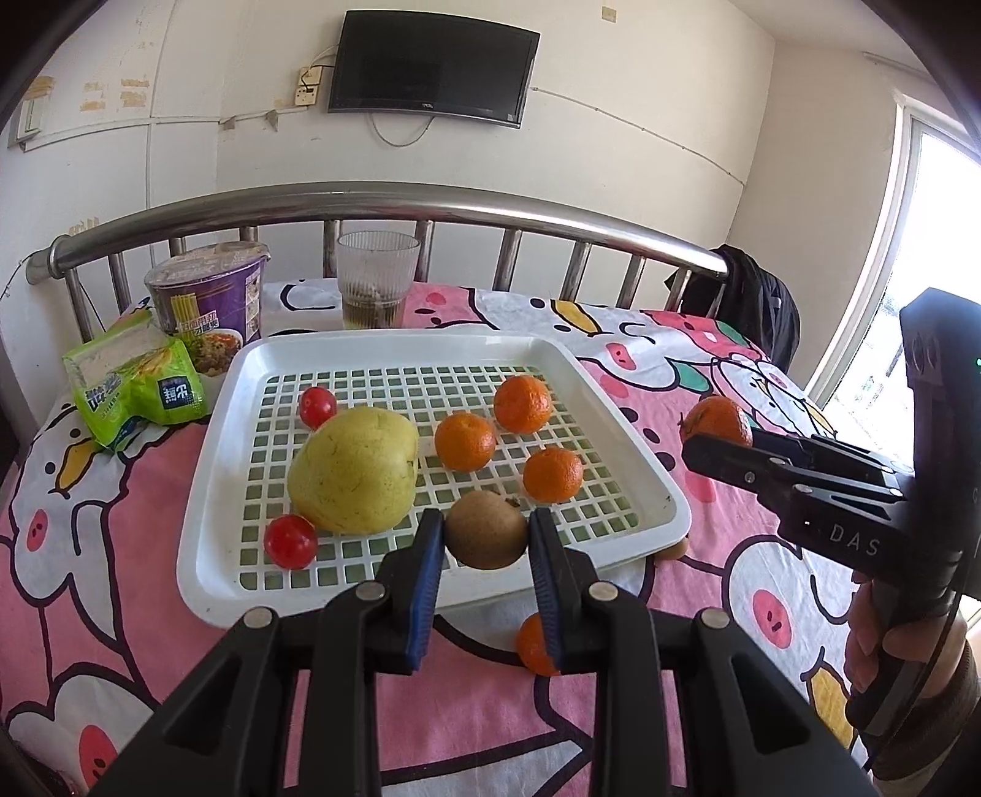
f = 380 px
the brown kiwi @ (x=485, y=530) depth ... 11 cm
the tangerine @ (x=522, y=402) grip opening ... 4 cm
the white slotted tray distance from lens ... 26 cm
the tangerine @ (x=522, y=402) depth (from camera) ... 27 cm
